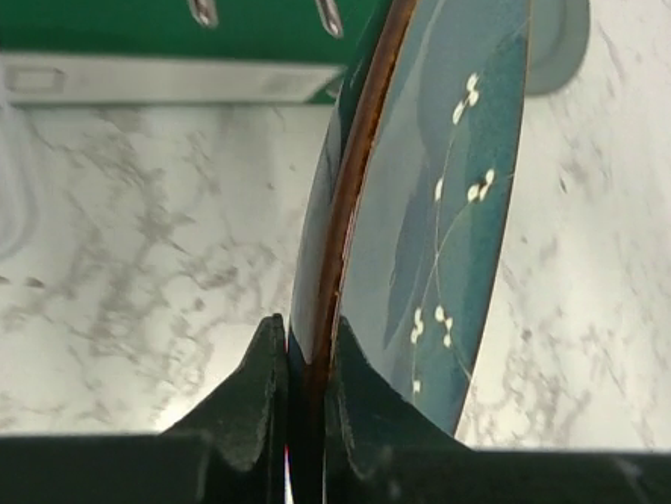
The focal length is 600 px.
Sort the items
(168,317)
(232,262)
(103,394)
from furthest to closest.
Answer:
(232,262) → (168,317) → (103,394)

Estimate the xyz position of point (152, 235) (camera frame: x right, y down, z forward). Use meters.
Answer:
(-0.109, -0.010, 0.348)

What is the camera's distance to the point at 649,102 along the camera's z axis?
66.5cm

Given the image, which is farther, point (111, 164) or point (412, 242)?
point (111, 164)

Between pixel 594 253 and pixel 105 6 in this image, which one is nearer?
pixel 105 6

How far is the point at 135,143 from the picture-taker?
0.35m

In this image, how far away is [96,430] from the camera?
319 mm

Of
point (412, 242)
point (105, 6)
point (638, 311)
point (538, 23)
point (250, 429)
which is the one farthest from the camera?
point (638, 311)

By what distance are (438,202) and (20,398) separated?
241mm

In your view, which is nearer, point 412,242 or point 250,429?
point 250,429

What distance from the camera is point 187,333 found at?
13.90 inches

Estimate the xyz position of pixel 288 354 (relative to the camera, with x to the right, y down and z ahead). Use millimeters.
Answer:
(-9, 19, 112)

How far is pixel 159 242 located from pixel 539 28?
409 mm

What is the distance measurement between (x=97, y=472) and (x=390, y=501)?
0.054 feet

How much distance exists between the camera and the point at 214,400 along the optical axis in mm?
90

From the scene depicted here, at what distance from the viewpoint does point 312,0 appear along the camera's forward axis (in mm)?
347

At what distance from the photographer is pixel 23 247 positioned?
1.015ft

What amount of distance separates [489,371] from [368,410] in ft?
1.39

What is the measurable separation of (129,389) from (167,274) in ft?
0.23

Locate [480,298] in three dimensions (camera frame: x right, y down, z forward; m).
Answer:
(0.068, 0.022, 0.280)

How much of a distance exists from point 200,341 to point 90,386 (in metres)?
0.07

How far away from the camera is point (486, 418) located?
48.0 centimetres

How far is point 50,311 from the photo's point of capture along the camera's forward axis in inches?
12.35
